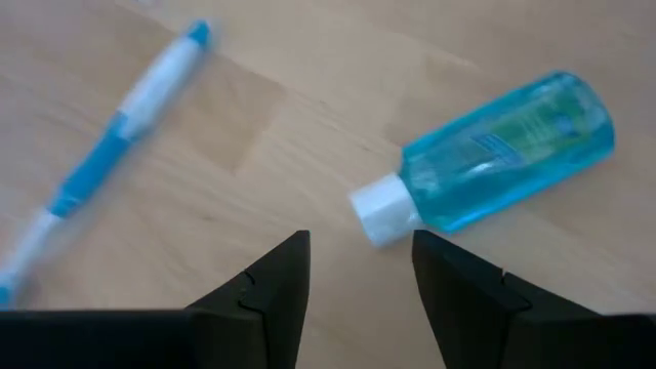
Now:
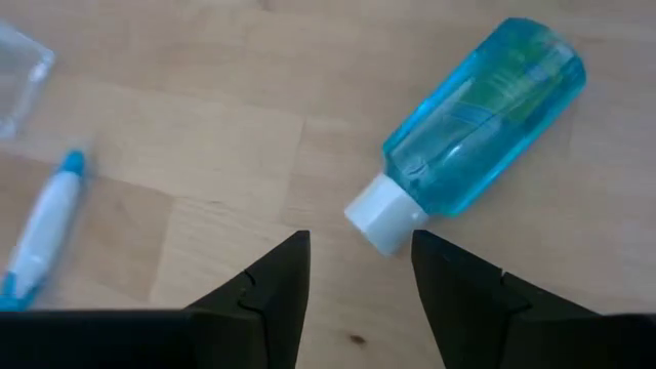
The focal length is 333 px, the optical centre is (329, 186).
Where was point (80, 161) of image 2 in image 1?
[205, 33]
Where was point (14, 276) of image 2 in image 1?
[125, 116]
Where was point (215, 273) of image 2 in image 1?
[307, 166]
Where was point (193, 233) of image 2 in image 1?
[295, 126]
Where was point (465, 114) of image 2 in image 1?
moved
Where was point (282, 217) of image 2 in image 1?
[386, 134]
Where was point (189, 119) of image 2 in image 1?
[318, 24]
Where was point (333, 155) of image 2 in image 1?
[452, 91]
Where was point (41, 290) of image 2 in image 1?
[139, 139]
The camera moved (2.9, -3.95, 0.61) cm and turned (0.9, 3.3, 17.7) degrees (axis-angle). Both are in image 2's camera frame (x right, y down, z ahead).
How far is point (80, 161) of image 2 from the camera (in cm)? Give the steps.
In image 1: (205, 33)
Lens distortion: small
With the camera's turn undone = (205, 33) rotated by (-0.9, -3.3, -17.7) degrees = (143, 84)
Disparity in y = 84 - 161 = -77 px
Pixels from centre = 84 - 186 = -102 px
Depth = (focal length * move down - pixels from centre * move ahead) / disparity = (333 * (-3.95) - (-102) * 0.61) / (-77) = (-1315.35 - (-62.22)) / (-77) = -1253.13 / (-77) = 16.3 cm
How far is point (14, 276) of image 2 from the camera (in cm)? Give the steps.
In image 1: (125, 116)
Lens distortion: small
With the camera's turn undone = (125, 116) rotated by (-0.9, -3.3, -17.7) degrees = (87, 189)
Disparity in y = 189 - 276 = -87 px
Pixels from centre = 189 - 186 = 3 px
Depth = (focal length * move down - pixels from centre * move ahead) / disparity = (333 * (-3.95) - 3 * 0.61) / (-87) = (-1315.35 - 1.83) / (-87) = -1317.18 / (-87) = 15.1 cm
